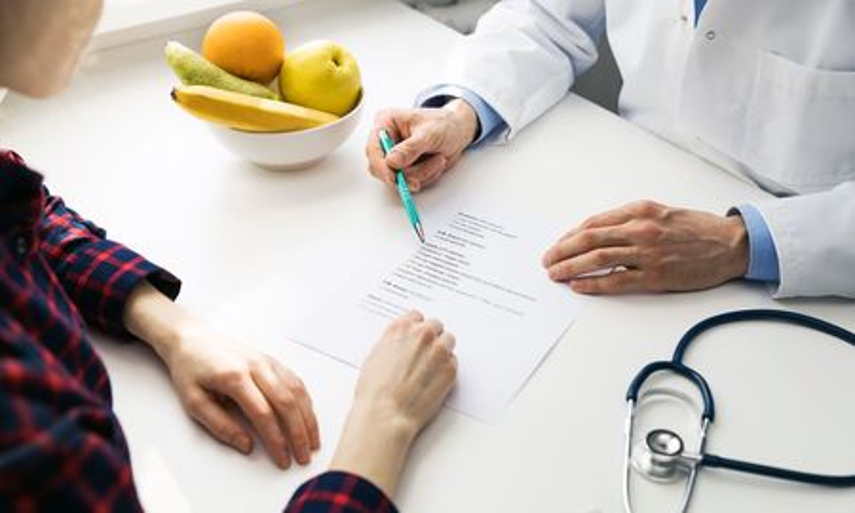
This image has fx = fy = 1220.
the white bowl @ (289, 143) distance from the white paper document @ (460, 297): 0.27m
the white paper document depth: 1.26m
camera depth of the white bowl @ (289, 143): 1.37m
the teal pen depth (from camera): 1.37m
